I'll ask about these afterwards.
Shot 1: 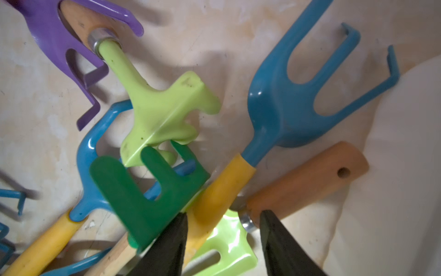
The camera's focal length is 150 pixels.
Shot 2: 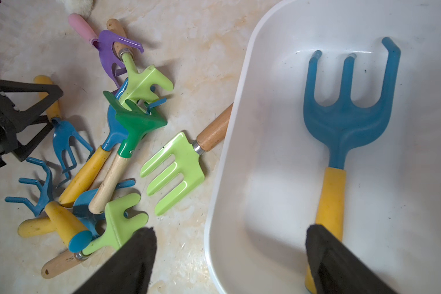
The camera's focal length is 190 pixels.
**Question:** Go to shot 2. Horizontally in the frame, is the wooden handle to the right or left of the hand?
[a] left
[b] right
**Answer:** a

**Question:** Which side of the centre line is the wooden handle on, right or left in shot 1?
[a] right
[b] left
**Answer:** a

